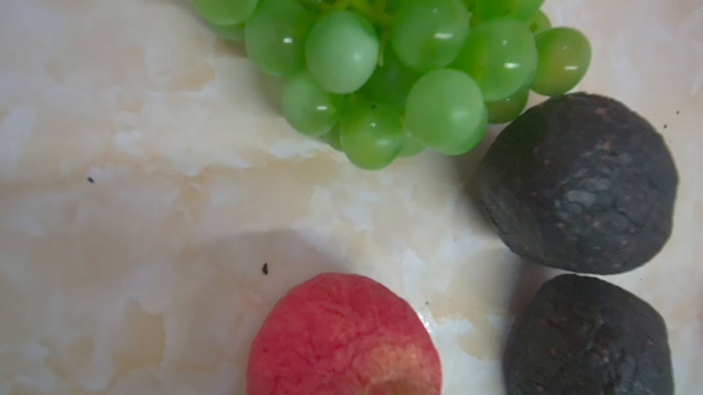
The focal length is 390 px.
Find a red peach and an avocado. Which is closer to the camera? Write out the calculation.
Red peach: pixel (346, 368), depth ~ 9.3 cm
Avocado: pixel (587, 358), depth ~ 13.5 cm
Compare the depths: 9.3 < 13.5
Answer: red peach
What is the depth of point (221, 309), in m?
0.129
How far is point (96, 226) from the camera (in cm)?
11.5
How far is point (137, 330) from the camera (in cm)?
12.0
